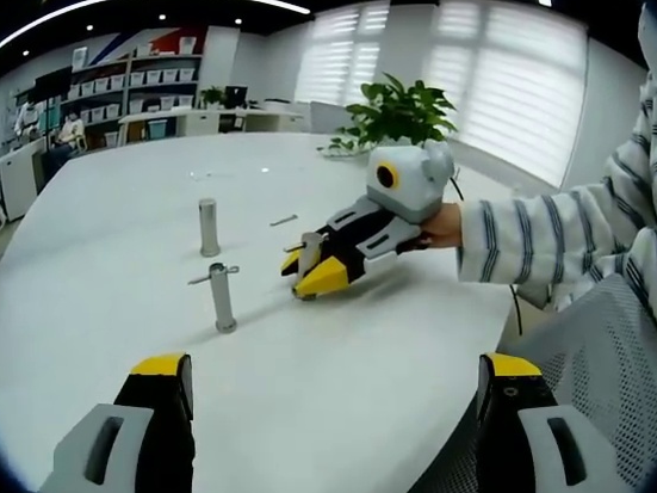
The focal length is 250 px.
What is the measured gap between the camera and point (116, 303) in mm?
178

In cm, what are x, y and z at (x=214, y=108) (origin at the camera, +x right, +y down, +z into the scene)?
(-149.9, -181.1, 270.7)

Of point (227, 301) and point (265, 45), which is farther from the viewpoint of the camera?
point (265, 45)

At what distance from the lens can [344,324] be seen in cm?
22.8

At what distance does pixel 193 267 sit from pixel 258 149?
63.2cm

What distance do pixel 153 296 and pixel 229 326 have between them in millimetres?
92

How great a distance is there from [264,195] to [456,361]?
1.318 ft

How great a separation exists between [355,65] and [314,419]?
3681mm

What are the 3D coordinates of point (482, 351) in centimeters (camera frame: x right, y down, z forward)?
(16.3, 11.1, 21.6)

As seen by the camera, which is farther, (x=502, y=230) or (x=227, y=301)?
(x=502, y=230)

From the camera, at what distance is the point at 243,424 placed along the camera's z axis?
0.131 m

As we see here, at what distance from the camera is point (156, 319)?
0.182 meters

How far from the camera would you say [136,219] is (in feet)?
1.000

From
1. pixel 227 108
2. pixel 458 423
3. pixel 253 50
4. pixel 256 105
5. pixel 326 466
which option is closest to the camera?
pixel 326 466

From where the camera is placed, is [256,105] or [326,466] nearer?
[326,466]

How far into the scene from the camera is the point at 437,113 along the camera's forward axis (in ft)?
2.518

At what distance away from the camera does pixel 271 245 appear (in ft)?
1.034

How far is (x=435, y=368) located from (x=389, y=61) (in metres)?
3.279

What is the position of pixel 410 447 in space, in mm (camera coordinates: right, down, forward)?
(58, 143, 131)

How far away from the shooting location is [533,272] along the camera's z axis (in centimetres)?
22.8

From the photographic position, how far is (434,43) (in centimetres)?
190.8

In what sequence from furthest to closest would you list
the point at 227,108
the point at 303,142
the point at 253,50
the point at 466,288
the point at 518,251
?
the point at 253,50, the point at 227,108, the point at 303,142, the point at 466,288, the point at 518,251

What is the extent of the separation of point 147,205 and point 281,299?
30.6 cm
